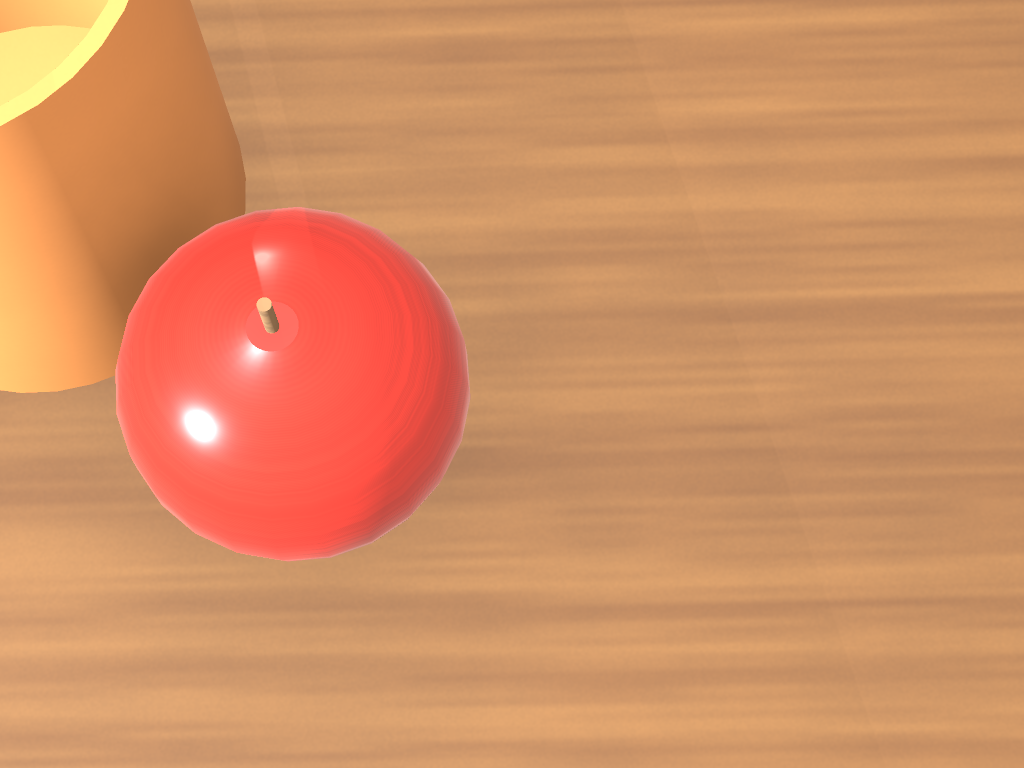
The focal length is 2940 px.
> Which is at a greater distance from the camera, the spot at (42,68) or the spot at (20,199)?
spot at (42,68)
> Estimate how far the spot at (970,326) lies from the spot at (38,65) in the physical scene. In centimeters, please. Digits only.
18.5
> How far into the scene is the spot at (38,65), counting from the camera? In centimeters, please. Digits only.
56.8
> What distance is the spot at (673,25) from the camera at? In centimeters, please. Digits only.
56.9
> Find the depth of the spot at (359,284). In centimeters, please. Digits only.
49.6
